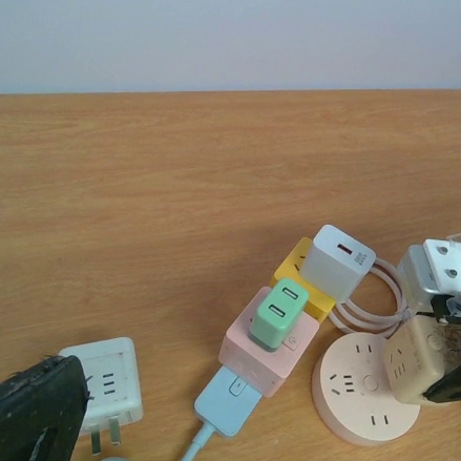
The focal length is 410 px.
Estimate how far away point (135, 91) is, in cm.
59.7
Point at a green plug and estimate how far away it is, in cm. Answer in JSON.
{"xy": [284, 302], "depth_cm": 29.7}
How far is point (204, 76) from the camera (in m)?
0.61
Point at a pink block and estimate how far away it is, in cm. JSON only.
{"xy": [263, 370], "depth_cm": 32.2}
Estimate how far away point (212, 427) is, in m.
0.34
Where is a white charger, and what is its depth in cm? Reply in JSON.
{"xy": [109, 360], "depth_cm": 31.8}
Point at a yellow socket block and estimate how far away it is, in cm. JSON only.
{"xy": [319, 307], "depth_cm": 35.5}
